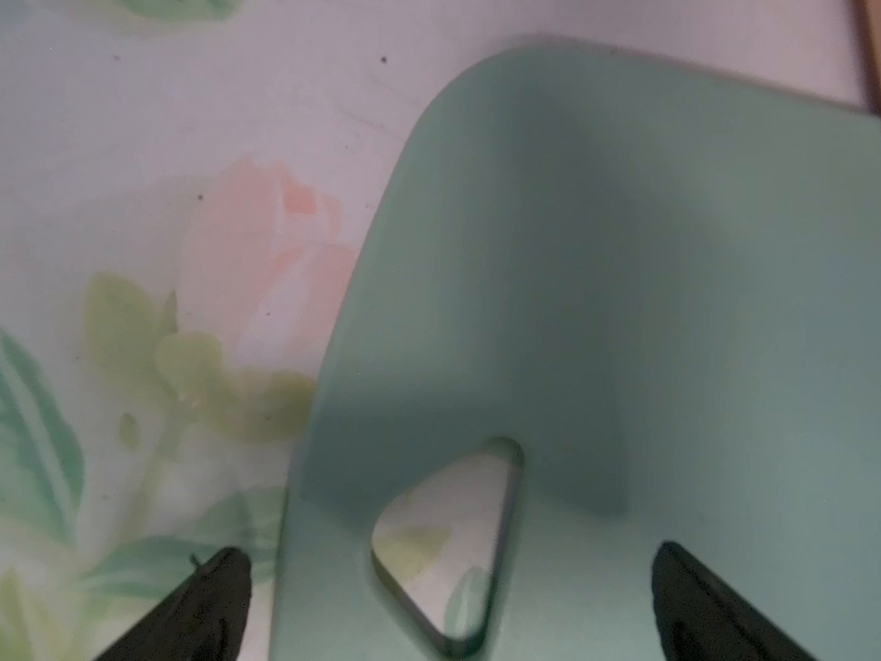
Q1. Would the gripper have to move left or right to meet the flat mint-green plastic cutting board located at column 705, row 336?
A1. right

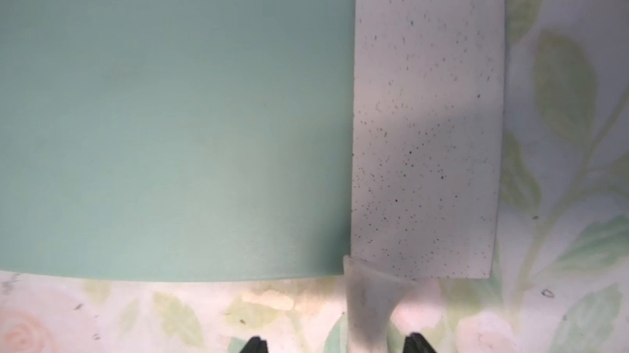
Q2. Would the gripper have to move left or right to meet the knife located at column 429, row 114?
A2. right

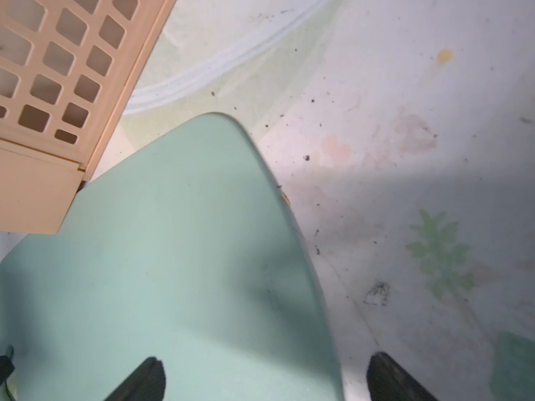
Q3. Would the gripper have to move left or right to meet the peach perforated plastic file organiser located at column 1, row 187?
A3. left

